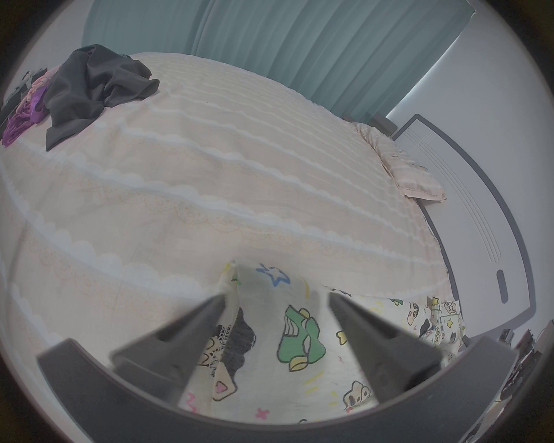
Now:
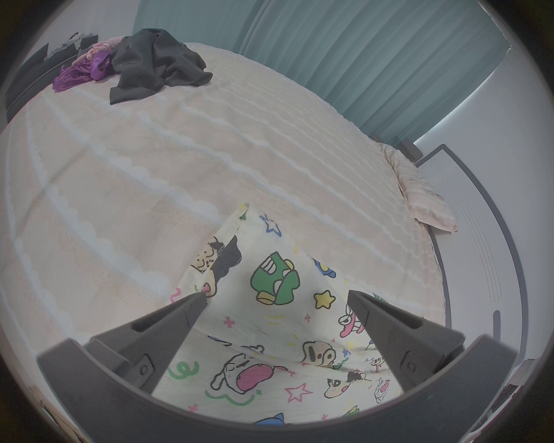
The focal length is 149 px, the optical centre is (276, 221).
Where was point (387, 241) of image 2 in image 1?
[391, 234]
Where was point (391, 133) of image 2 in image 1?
[362, 110]
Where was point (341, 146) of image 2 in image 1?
[320, 135]
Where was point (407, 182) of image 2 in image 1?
[390, 160]
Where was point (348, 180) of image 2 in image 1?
[339, 176]
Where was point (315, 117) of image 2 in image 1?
[286, 108]
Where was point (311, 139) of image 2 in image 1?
[289, 135]
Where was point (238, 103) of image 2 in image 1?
[194, 109]
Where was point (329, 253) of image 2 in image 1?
[343, 280]
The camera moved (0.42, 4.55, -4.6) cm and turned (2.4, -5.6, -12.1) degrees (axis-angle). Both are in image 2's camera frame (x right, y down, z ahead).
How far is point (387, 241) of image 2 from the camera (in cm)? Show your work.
Same point in image 1: (391, 234)
Lens distortion: too large to triangulate
Depth by eye ≈ 28.8 cm
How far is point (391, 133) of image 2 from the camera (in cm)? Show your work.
Same point in image 1: (362, 110)
Lens distortion: too large to triangulate
Depth by eye ≈ 108.5 cm
